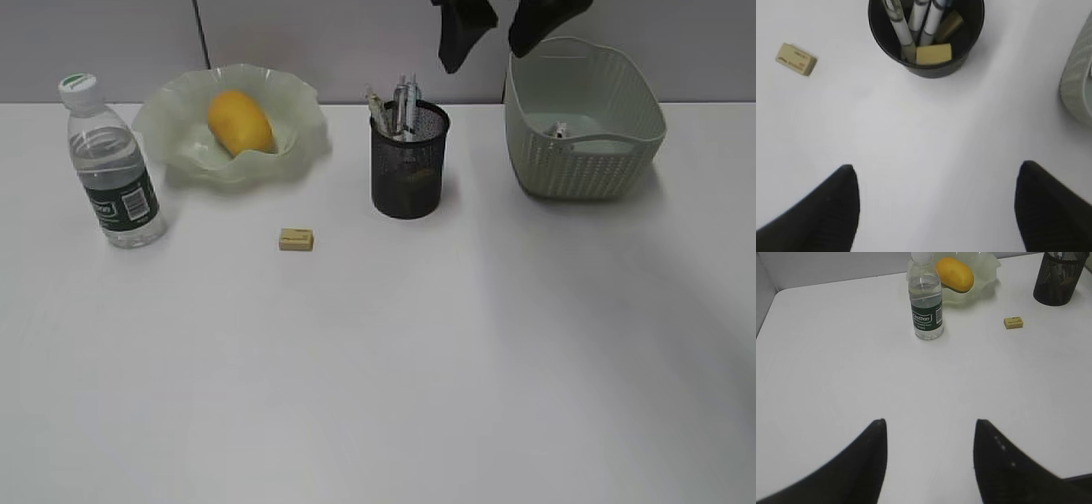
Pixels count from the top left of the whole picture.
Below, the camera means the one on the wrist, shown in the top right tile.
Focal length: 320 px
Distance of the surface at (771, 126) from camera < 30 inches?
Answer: Yes.
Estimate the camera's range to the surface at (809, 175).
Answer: About 13.2 inches.
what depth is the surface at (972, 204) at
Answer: About 12.7 inches.
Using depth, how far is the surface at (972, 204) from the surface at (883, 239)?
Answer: About 3.9 inches.
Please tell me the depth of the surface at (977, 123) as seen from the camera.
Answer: About 12.4 inches.
